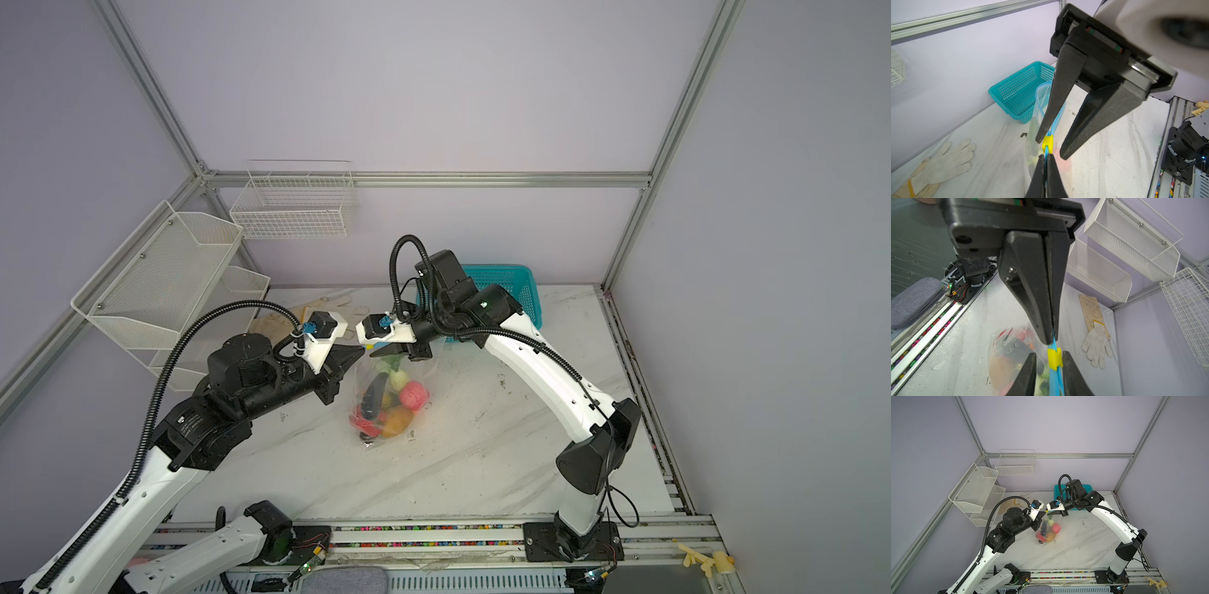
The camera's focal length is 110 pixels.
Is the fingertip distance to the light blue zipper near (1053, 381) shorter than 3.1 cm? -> yes
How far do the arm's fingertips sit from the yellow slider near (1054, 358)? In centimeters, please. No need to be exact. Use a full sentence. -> The Euclidean distance from the gripper fingertips to the yellow slider near (1054, 358) is 1 cm.
